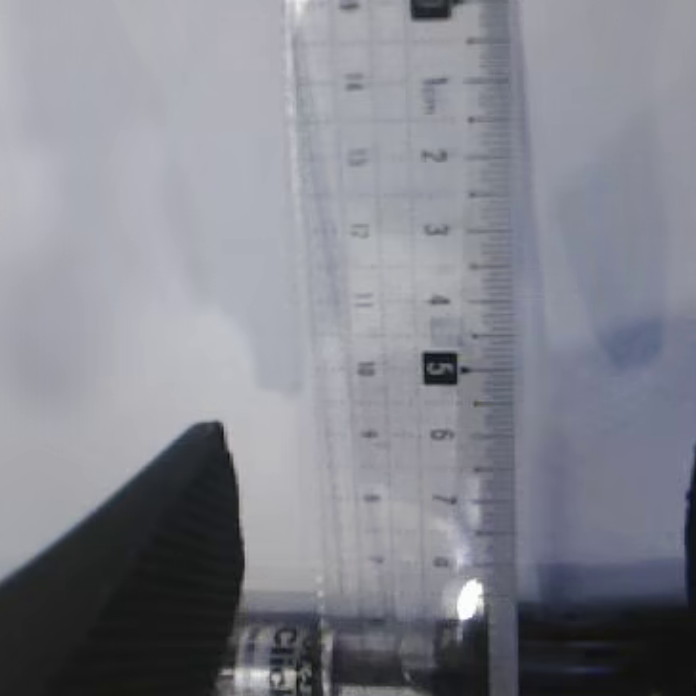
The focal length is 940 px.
Working up from the photo's lower edge, would the pen seen at (465, 668) be met later than the ruler seen at (412, 304)? no
If a gradient fades the image to black at its bottom edge, which of the ruler seen at (412, 304) or the pen seen at (465, 668) would be dimmed more? the pen
Cutting the print down the middle and keeping only the right piece, would you still have most of the pen seen at (465, 668)? yes
If the robot was trying to centre the pen seen at (465, 668), did its aim overshoot to the left? yes
